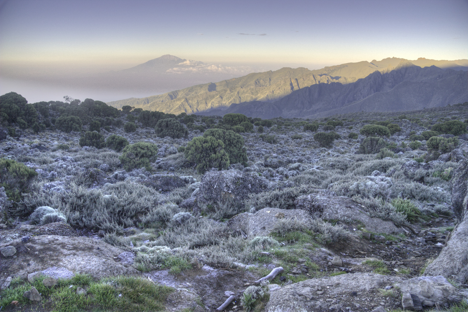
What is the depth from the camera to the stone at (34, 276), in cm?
252.1
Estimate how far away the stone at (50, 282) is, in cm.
242.0
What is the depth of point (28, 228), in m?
4.21
